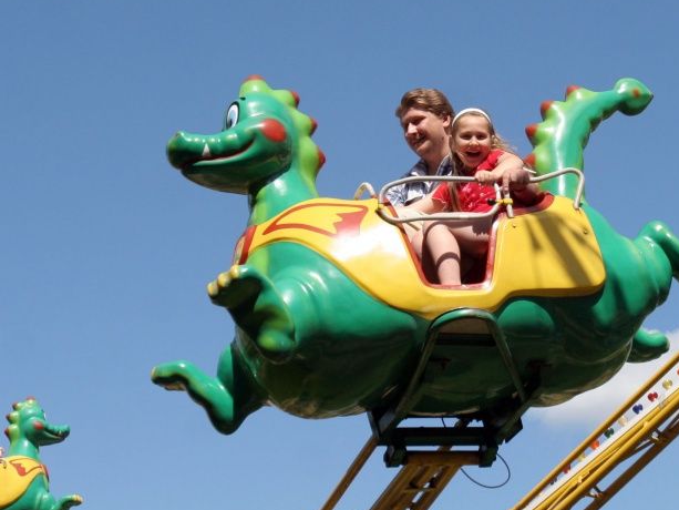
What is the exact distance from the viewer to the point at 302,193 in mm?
6167

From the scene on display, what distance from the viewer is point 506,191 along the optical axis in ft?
18.9

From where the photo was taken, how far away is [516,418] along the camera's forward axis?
6105 millimetres

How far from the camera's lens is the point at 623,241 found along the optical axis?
6.02 meters

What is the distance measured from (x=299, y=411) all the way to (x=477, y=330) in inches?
28.7

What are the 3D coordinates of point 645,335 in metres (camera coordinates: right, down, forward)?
(1.27, 0.33, 6.47)

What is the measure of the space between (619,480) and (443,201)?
2460mm

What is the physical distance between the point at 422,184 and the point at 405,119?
1.04 ft

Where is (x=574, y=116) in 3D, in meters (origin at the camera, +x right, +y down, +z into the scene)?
(0.99, -0.58, 6.60)

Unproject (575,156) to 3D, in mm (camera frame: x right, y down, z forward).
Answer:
(977, -406, 6458)

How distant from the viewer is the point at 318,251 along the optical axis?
5.63 metres

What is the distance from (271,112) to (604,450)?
278 cm

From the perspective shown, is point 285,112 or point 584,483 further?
point 584,483

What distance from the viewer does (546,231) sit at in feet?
18.8

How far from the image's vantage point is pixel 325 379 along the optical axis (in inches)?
218

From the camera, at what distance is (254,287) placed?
5319 mm

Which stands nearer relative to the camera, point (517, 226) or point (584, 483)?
point (517, 226)

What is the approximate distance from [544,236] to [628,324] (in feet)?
1.64

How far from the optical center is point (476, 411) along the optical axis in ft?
20.4

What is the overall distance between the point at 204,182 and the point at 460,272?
1093 millimetres
